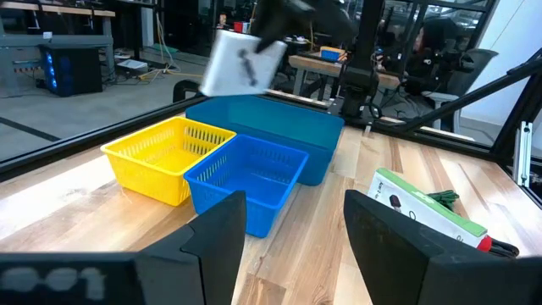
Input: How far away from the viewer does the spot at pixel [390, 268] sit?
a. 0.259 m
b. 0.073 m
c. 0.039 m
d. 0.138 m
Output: b
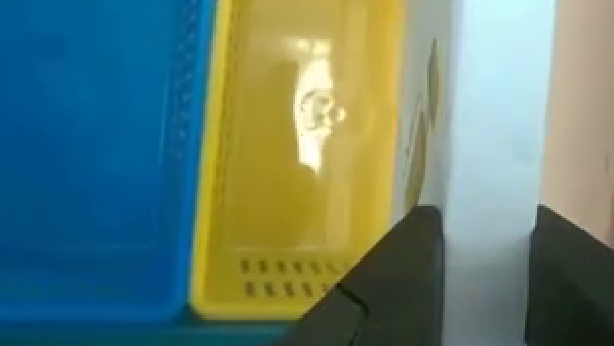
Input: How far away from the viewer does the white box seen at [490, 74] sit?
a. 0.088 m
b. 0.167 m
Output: a
